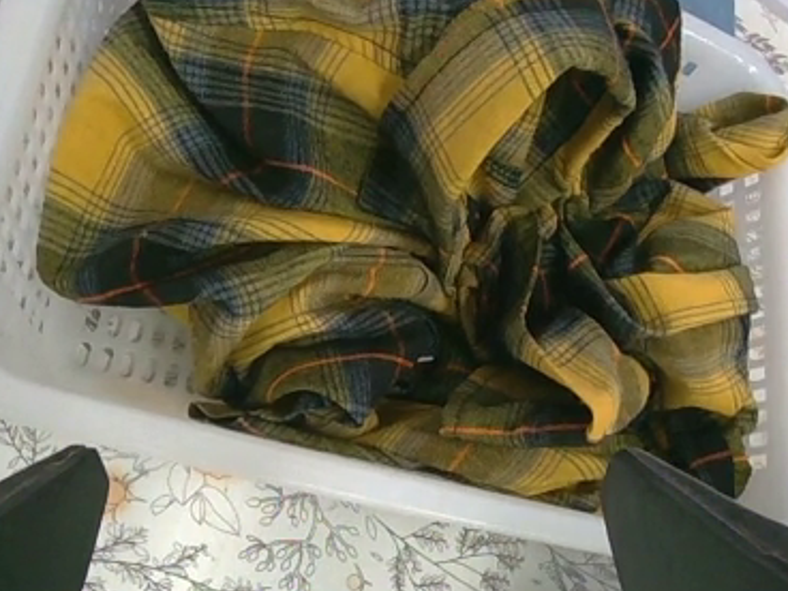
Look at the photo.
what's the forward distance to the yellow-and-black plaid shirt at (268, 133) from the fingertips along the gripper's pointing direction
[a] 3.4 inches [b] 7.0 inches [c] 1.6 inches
[b]

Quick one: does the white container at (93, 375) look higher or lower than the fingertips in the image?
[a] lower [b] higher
[b]

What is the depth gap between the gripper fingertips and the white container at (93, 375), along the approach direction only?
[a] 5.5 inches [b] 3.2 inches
[a]

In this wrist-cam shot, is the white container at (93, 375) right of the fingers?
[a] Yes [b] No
[b]

